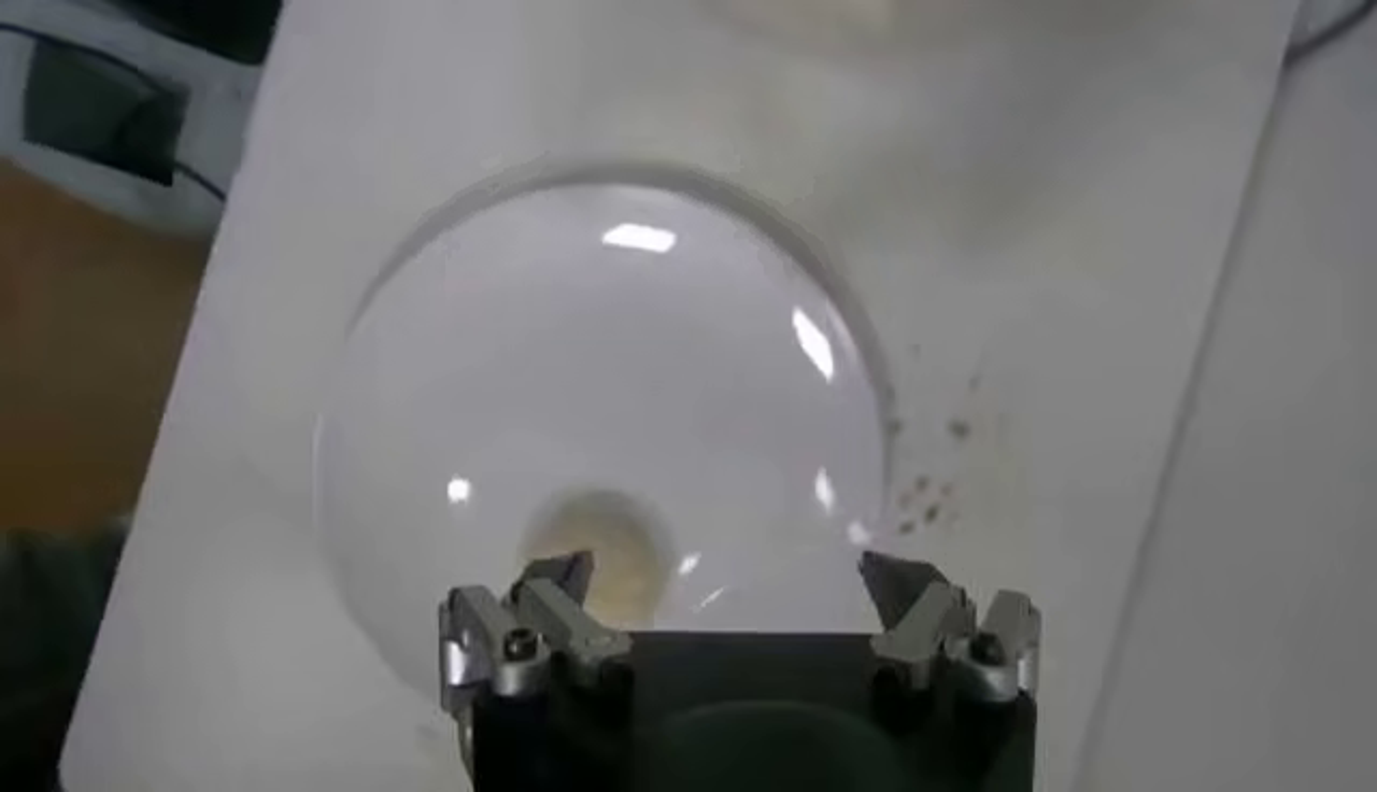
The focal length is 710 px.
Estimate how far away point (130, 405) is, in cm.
112.9
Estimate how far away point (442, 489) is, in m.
0.398
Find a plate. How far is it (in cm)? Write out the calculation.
Pixel: (517, 369)
Opposite edges: (315, 455), (886, 377)
Span in the image = √((886 − 315)² + (455 − 377)²) = 576 px
Physical span ≈ 33.4 cm
Distance = focal length × physical span / span in the image = 710 × 33.4 / 576 = 41.2 cm
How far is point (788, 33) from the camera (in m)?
0.414
